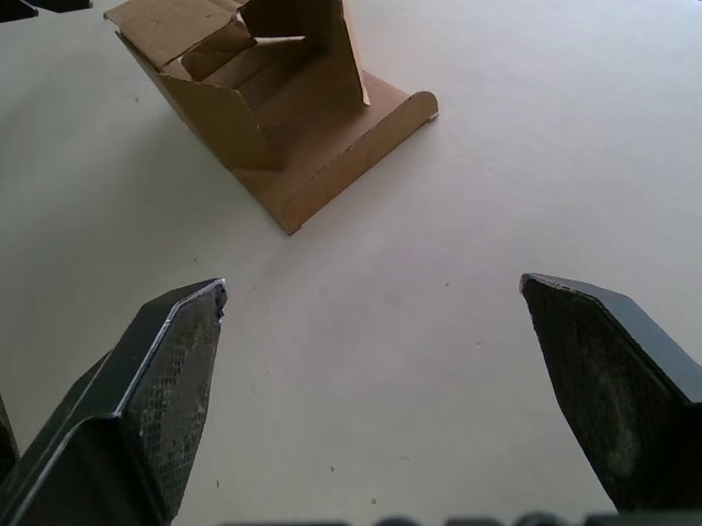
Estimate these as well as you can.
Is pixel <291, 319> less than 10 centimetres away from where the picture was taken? Nope.
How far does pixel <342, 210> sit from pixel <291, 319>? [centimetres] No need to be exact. About 6 centimetres.
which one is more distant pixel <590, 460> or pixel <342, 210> Pixel <342, 210>.
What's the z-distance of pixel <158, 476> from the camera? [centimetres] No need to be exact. About 6 centimetres.
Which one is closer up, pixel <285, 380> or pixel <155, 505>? Pixel <155, 505>.
